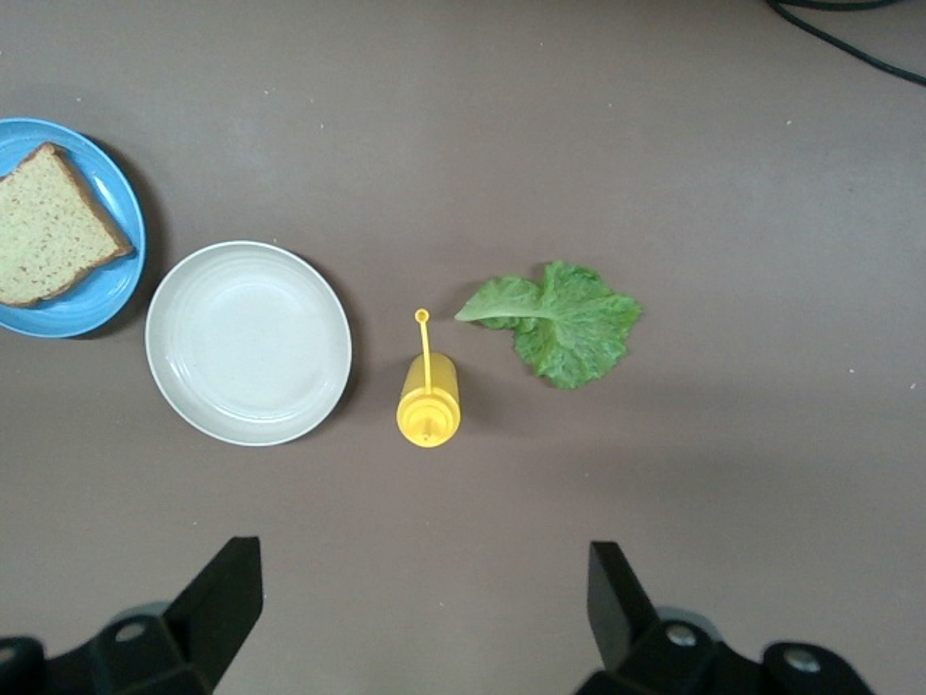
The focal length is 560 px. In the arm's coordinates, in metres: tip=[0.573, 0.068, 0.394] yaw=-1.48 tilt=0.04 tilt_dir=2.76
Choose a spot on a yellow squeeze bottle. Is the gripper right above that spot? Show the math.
Yellow squeeze bottle: pixel (428, 404)
Spot straight below the gripper: (459, 348)
Gap right in the image ≈ -0.020 m
Gap up in the image ≈ -0.018 m
Image right, in the arm's axes = (cos(yaw), sin(yaw)) = (cos(-1.48), sin(-1.48)) = (0.091, -0.996)
Image up, in the arm's axes = (-sin(yaw), cos(yaw)) = (0.996, 0.091)
Move = gap right * image right + gap up * image up = -0.020 * (0.091, -0.996) + (-0.018) * (0.996, 0.091) = (-0.020, 0.018) m
Target = tip + move = (0.573, 0.068) + (-0.020, 0.018) = (0.553, 0.086) m
Distance to move = sqrt((-0.020)^2 + 0.018^2) = 0.027 m
Lined up (within 0.02 m)? 0.027 >= 0.02, so no
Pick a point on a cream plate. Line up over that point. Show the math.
Cream plate: pixel (246, 329)
Spot straight below the gripper: (459, 348)
Gap right in the image ≈ -0.208 m
Gap up in the image ≈ 0.023 m
Image right, in the arm's axes = (cos(yaw), sin(yaw)) = (cos(-1.48), sin(-1.48)) = (0.091, -0.996)
Image up, in the arm's axes = (-sin(yaw), cos(yaw)) = (0.996, 0.091)
Move = gap right * image right + gap up * image up = -0.208 * (0.091, -0.996) + 0.023 * (0.996, 0.091) = (0.004, 0.209) m
Target = tip + move = (0.573, 0.068) + (0.004, 0.209) = (0.577, 0.277) m
Distance to move = sqrt(0.004^2 + 0.209^2) = 0.209 m
Lined up already (within 0.02 m)? 0.209 >= 0.02, so no
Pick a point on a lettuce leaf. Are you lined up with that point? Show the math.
Lettuce leaf: pixel (570, 322)
Spot straight below the gripper: (459, 348)
Gap right in the image ≈ 0.106 m
Gap up in the image ≈ 0.027 m
Image right, in the arm's axes = (cos(yaw), sin(yaw)) = (cos(-1.48), sin(-1.48)) = (0.091, -0.996)
Image up, in the arm's axes = (-sin(yaw), cos(yaw)) = (0.996, 0.091)
Move = gap right * image right + gap up * image up = 0.106 * (0.091, -0.996) + 0.027 * (0.996, 0.091) = (0.037, -0.103) m
Target = tip + move = (0.573, 0.068) + (0.037, -0.103) = (0.610, -0.035) m
Distance to move = sqrt(0.037^2 + (-0.103)^2) = 0.109 m
Lined up (within 0.02 m)? 0.109 >= 0.02, so no
